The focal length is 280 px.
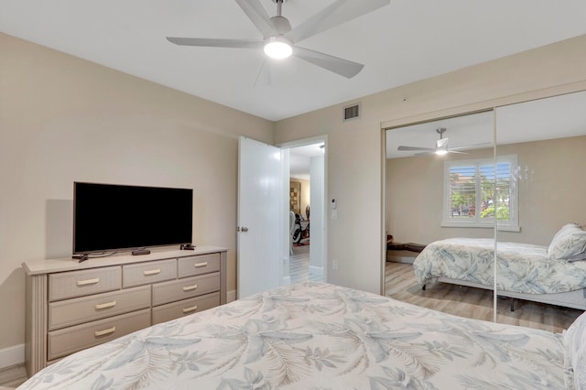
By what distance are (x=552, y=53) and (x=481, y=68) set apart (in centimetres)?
49

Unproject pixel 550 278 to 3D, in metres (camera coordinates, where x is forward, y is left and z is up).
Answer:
(2.35, -2.12, -0.69)

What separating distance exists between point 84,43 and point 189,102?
1174mm

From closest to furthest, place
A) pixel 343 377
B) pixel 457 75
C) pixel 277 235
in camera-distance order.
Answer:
pixel 343 377 → pixel 457 75 → pixel 277 235

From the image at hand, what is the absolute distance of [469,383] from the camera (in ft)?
3.14

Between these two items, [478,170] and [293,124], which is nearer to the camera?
[478,170]

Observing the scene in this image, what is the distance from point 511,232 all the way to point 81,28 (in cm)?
393

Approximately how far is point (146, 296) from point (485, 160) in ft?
11.1

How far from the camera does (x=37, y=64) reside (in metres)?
2.40

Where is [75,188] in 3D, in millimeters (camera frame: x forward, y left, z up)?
(2357, 1799, 57)

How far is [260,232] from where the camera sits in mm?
3986

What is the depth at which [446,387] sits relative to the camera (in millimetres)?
934

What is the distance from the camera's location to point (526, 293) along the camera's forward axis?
2504 mm

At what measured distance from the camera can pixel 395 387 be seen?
3.08ft

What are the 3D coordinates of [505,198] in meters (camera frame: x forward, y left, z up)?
(2.58, -1.93, -0.03)

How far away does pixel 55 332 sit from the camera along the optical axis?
6.81 ft

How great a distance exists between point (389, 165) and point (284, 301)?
7.54 ft

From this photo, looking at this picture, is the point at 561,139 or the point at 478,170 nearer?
the point at 561,139

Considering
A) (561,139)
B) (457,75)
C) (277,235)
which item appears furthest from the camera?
(277,235)

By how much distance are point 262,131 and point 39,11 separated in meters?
2.73

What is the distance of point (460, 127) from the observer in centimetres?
294

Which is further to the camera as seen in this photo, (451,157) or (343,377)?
(451,157)

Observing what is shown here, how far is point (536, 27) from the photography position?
2094mm
